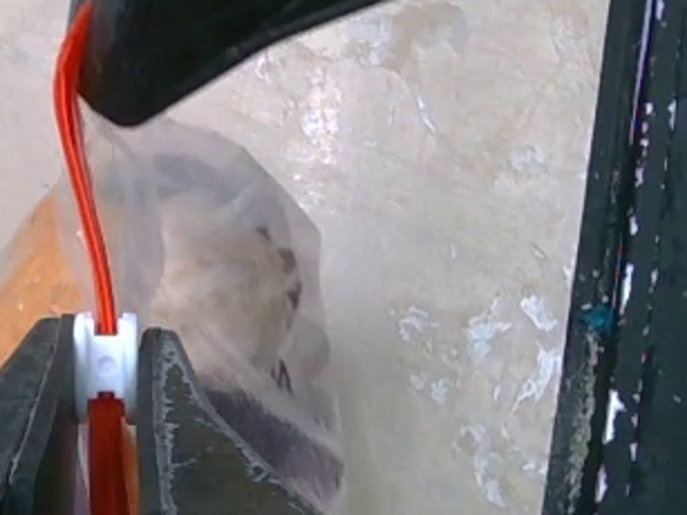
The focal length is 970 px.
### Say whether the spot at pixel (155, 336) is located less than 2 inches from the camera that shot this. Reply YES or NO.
NO

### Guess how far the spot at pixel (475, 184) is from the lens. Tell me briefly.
15.0 inches, roughly.

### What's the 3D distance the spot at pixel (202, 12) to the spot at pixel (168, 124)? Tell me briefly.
The distance is about 9.9 inches.

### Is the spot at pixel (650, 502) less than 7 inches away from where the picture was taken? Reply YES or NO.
NO

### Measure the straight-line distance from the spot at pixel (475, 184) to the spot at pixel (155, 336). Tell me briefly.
~10.3 inches

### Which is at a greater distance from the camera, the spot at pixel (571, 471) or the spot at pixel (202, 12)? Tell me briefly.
Farther: the spot at pixel (571, 471)

